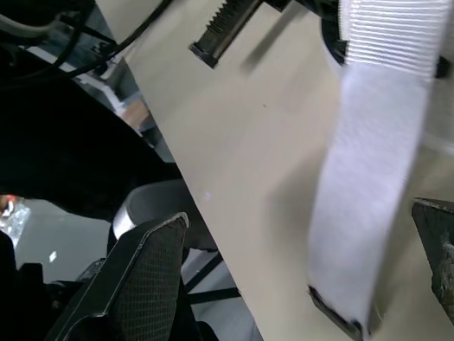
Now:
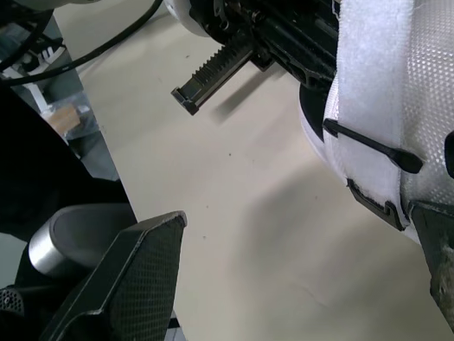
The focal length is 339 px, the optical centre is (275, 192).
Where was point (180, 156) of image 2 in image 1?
[216, 115]
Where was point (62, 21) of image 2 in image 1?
[108, 11]
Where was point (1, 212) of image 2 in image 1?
[93, 200]
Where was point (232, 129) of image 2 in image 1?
[261, 80]
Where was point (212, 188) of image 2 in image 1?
[246, 140]
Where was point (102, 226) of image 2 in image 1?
[169, 200]
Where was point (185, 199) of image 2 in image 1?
[223, 155]
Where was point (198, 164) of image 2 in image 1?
[233, 120]
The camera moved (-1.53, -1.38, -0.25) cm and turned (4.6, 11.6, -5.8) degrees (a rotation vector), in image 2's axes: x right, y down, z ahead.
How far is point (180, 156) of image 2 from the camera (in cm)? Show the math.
Same point in image 1: (216, 115)
Lens distortion: small
With the camera's turn undone = (216, 115) rotated by (-4.6, -11.6, 5.8) degrees = (151, 130)
Shift in x = 151 - 180 = -29 px
Pixels from centre = 151 - 275 = -124 px
Depth = (focal length * move right - pixels from centre * move ahead) / shift = (339 * (-1.53) - (-124) * (-0.25)) / (-29) = (-518.67 - 31) / (-29) = -549.67 / (-29) = 19.0 cm
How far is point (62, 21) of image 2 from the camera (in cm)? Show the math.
Same point in image 1: (108, 11)
Lens distortion: small
With the camera's turn undone = (108, 11) rotated by (-4.6, -11.6, 5.8) degrees = (43, 4)
Shift in x = 43 - 62 = -19 px
Pixels from centre = 43 - 275 = -232 px
Depth = (focal length * move right - pixels from centre * move ahead) / shift = (339 * (-1.53) - (-232) * (-0.25)) / (-19) = (-518.67 - 58) / (-19) = -576.67 / (-19) = 30.4 cm
